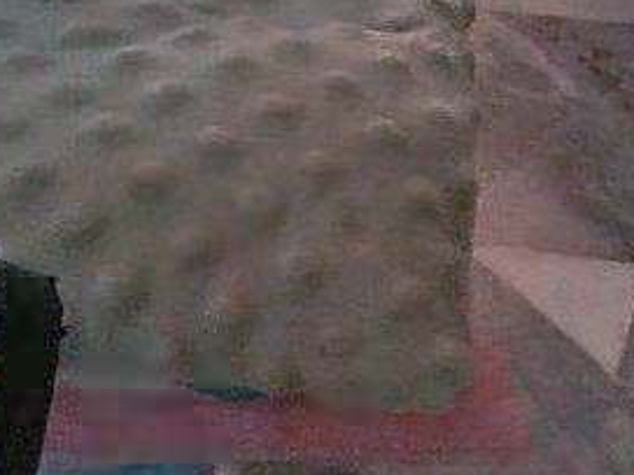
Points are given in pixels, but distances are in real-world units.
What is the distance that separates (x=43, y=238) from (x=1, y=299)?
118 mm

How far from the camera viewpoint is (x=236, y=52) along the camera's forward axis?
0.232 m

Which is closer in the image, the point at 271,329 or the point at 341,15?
the point at 271,329

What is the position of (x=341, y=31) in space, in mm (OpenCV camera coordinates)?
(6, -53, 241)

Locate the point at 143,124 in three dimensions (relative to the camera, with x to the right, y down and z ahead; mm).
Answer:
(-40, -26, 215)

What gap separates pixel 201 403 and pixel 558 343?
0.522 metres

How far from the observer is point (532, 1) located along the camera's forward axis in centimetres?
93.9

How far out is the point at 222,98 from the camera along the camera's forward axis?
0.728 feet

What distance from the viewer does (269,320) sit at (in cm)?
20.3

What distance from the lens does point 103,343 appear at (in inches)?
7.89

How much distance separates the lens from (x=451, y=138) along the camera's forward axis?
0.225m

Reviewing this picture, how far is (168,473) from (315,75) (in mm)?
126

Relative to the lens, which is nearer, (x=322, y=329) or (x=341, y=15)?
(x=322, y=329)

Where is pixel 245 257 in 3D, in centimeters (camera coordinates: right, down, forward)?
(-1.5, 0.4, 20.4)

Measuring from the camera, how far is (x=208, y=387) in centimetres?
20.6

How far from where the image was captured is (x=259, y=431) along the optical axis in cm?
21.6

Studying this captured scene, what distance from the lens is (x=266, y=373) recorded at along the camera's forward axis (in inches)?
8.04

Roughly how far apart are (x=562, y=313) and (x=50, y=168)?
1.836ft

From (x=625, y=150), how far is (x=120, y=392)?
0.693m

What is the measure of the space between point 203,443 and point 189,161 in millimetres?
65
